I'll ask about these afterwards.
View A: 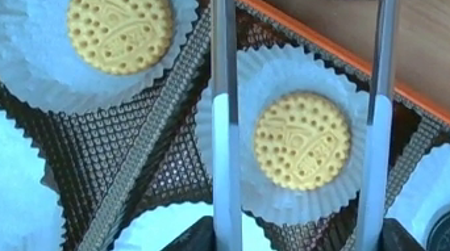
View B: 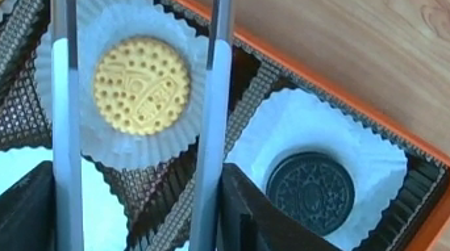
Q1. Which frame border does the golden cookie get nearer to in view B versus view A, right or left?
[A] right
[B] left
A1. B

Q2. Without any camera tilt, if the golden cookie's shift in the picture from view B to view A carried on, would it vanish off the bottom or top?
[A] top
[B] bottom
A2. B

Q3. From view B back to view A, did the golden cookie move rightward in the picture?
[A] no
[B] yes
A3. B

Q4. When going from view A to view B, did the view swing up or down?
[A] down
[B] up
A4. A

